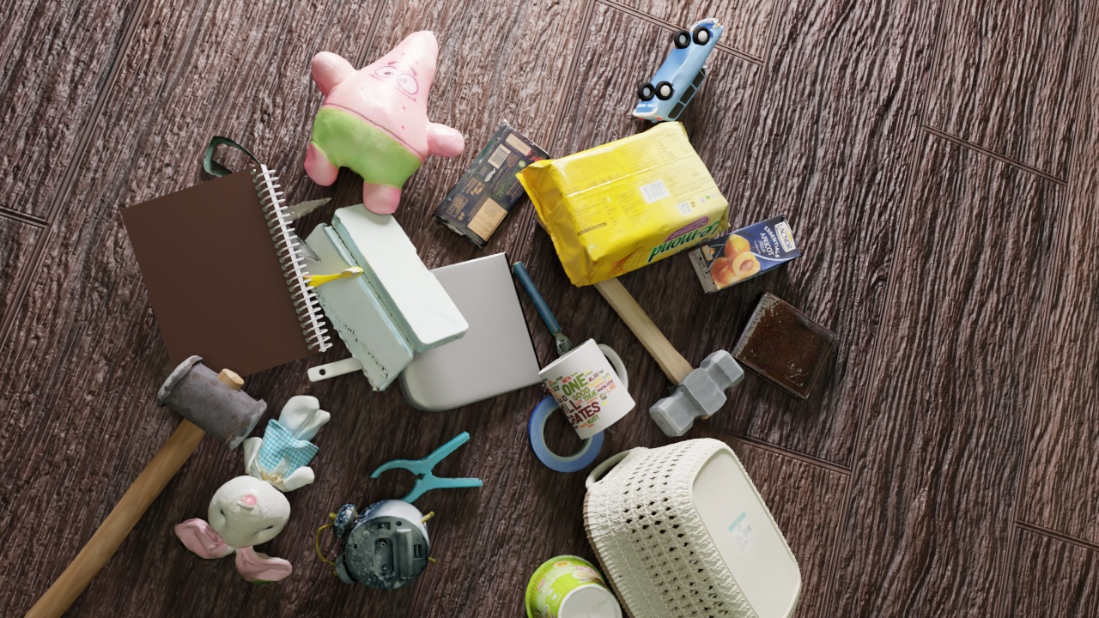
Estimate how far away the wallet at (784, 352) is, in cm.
100.9
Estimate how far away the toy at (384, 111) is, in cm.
91.0
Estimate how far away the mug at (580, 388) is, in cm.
91.3
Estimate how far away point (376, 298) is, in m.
0.840
